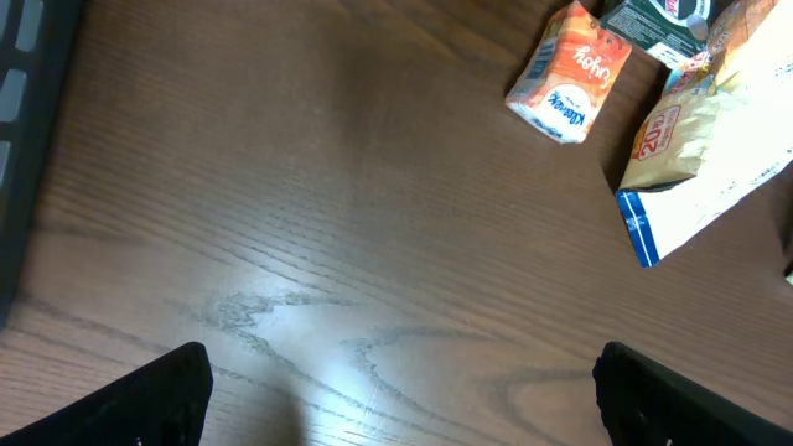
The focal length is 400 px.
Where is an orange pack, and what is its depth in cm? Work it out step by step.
Location: (558, 94)
Opposite edges: (535, 53), (608, 94)
Span in the image = √((608 - 535)² + (94 - 53)²) = 84 px
Real span ≈ 5.3 cm
Distance from the camera = focal length × real span / span in the image = 400 × 5.3 / 84 = 25.2 cm
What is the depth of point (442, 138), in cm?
27.5
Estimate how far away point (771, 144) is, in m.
0.26
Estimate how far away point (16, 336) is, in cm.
25.4
